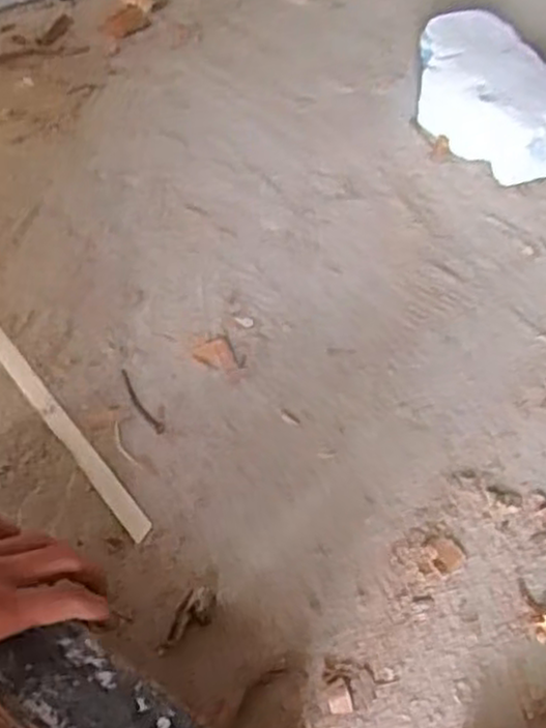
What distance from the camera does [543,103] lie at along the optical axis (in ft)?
2.575

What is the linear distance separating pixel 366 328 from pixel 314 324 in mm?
45

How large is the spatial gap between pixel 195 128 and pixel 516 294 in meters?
0.381

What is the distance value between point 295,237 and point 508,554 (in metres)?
0.354

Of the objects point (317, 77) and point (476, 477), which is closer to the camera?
point (476, 477)

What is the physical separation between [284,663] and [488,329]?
1.142 ft

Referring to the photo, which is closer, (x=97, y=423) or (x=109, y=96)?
(x=97, y=423)

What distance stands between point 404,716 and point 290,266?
1.315 feet

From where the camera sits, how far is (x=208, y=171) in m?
0.808

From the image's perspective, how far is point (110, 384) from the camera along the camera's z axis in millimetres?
643

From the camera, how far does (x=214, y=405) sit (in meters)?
0.630

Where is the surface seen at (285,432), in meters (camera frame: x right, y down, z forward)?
(0.010, 0.054, 0.616)

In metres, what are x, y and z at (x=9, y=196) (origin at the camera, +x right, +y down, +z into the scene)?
(-0.257, -0.163, 0.781)

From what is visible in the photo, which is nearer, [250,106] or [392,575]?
[392,575]

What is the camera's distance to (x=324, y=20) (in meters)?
0.994

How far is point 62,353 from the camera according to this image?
0.659 meters

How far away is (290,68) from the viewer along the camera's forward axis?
36.26 inches

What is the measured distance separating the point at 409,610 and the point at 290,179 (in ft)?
1.486

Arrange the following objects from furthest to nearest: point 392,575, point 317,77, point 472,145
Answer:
point 317,77 > point 472,145 > point 392,575

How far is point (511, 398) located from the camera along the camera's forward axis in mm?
647

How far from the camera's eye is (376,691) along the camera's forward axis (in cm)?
49.7

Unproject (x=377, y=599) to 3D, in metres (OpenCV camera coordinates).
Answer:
(0.073, 0.164, 0.535)

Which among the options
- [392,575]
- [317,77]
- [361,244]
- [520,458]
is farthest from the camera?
[317,77]
